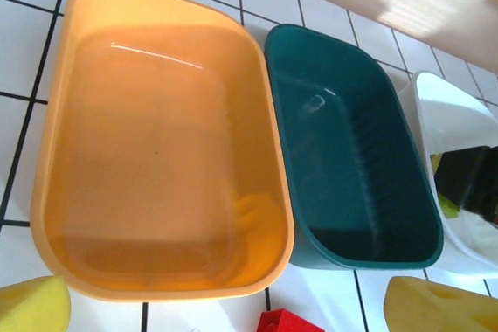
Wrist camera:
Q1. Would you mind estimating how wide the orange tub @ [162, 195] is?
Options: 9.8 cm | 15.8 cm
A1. 15.8 cm

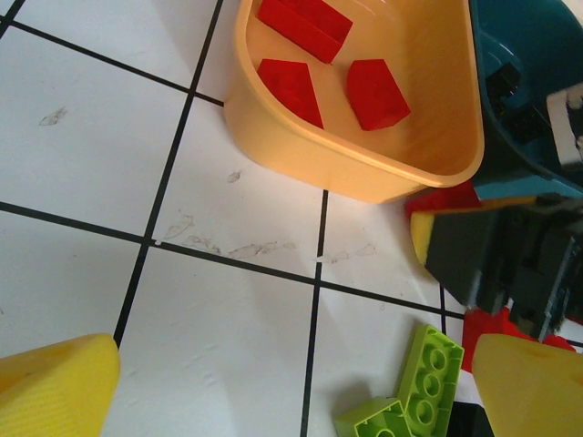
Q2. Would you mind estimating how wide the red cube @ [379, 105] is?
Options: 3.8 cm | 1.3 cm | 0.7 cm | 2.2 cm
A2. 3.8 cm

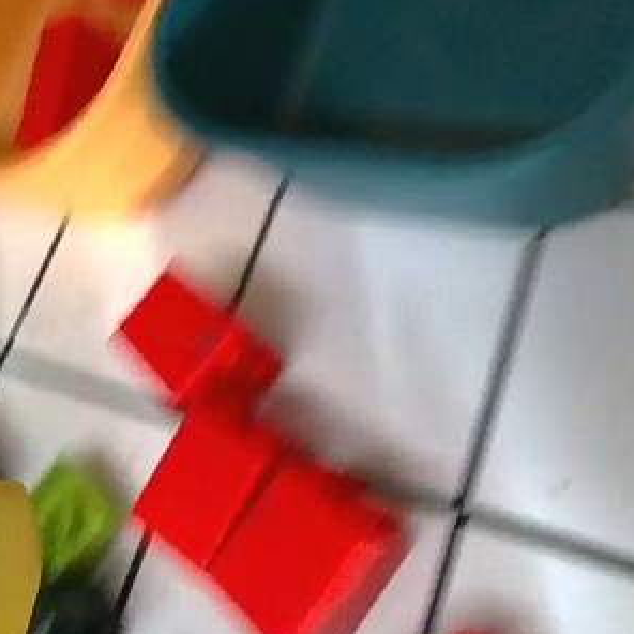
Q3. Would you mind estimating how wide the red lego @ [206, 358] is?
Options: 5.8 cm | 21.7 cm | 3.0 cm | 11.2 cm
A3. 3.0 cm

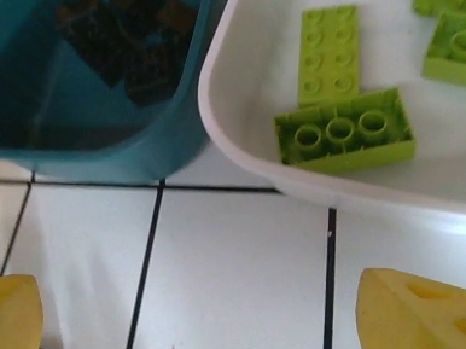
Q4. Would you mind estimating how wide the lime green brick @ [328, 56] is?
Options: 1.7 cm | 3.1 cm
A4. 3.1 cm

